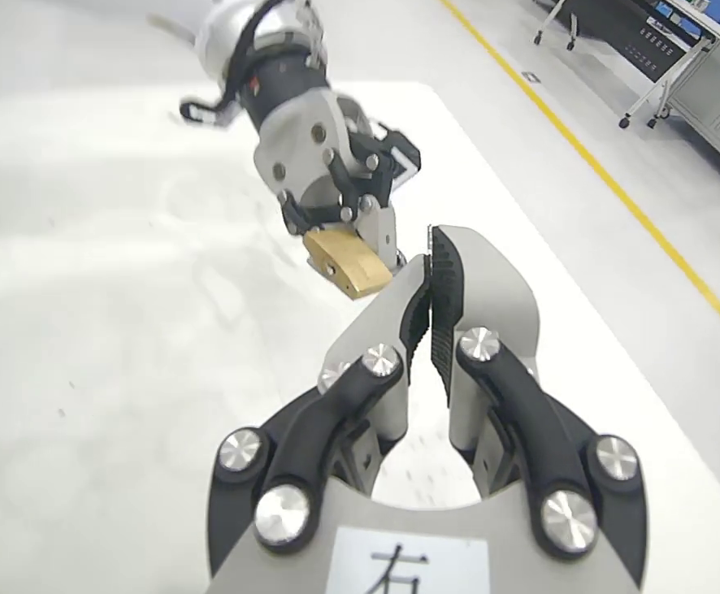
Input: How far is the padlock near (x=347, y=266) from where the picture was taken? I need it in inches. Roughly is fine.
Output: approx. 9 in
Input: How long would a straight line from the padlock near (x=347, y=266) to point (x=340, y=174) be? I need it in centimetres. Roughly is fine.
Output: approx. 5 cm
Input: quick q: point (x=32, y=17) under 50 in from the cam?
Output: no
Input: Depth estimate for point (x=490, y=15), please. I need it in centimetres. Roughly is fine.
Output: approx. 289 cm
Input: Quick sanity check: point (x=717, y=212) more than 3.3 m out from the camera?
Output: no
